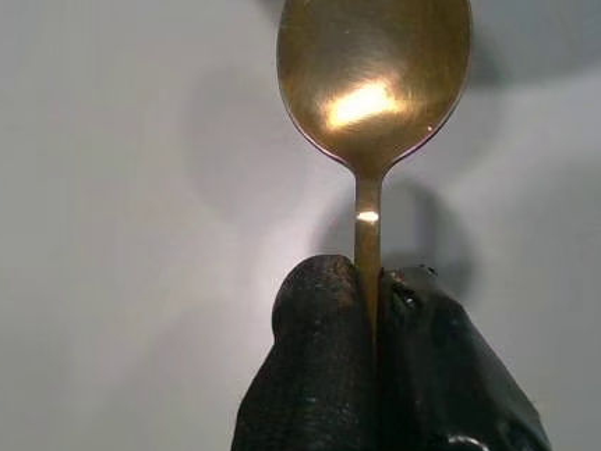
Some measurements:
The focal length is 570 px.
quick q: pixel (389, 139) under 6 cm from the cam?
No.
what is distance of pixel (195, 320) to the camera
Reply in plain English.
About 15.2 cm from the camera.
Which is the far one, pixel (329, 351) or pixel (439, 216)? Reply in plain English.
Pixel (439, 216), it's more distant.
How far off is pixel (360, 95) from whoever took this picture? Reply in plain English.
11.2 cm or so.
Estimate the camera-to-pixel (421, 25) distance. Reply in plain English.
That's 10.8 cm.
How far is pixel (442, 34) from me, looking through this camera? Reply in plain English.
10.7 cm from the camera.
